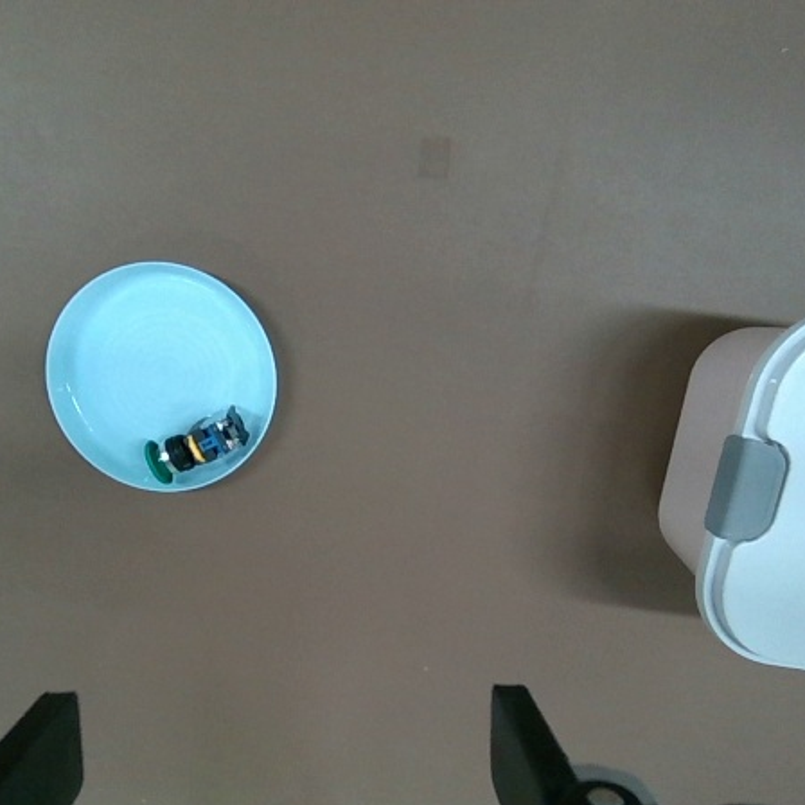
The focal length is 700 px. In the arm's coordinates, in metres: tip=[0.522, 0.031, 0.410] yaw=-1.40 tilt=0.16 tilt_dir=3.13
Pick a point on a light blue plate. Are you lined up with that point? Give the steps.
Light blue plate: pixel (155, 345)
Where the gripper would land: (337, 387)
Error right in the image: about -0.147 m
Error up in the image: about 0.037 m
Image right, in the arm's axes = (cos(yaw), sin(yaw)) = (cos(-1.40), sin(-1.40)) = (0.170, -0.985)
Image up, in the arm's axes = (-sin(yaw), cos(yaw)) = (0.985, 0.170)
Move = error right * image right + error up * image up = -0.147 * (0.170, -0.985) + 0.037 * (0.985, 0.170) = (0.011, 0.151) m
New position = tip + move = (0.522, 0.031) + (0.011, 0.151) = (0.533, 0.182) m
Length of the move = sqrt(0.011^2 + 0.151^2) = 0.151 m
Lined up (within 0.02 m)? 0.151 >= 0.02, so no
